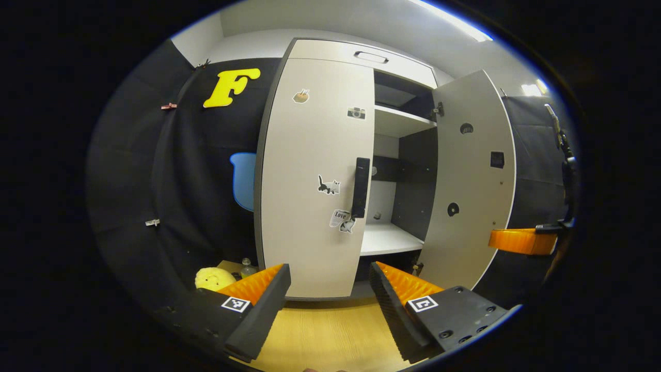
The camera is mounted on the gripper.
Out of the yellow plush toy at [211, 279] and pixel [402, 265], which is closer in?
In the depth comparison of the yellow plush toy at [211, 279] and pixel [402, 265], the closer one is the yellow plush toy at [211, 279].
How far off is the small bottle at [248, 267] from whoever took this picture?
The photo places the small bottle at [248, 267] at a depth of 502 mm.
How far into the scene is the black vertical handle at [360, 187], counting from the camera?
In camera coordinates, the black vertical handle at [360, 187] has a depth of 353 mm.
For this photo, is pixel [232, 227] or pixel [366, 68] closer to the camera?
Looking at pixel [232, 227] and pixel [366, 68], what sits nearer the lens is pixel [366, 68].
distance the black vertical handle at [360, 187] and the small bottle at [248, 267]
The distance of the black vertical handle at [360, 187] from the small bottle at [248, 267] is about 525 mm.
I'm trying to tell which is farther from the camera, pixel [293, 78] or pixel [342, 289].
Of pixel [293, 78] and pixel [342, 289], the more distant from the viewpoint is pixel [342, 289].
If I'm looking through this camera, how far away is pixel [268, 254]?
Pixel [268, 254] lies at roughly 378 mm from the camera.
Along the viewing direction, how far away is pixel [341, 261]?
The distance between the lens and pixel [341, 261] is 411 mm.
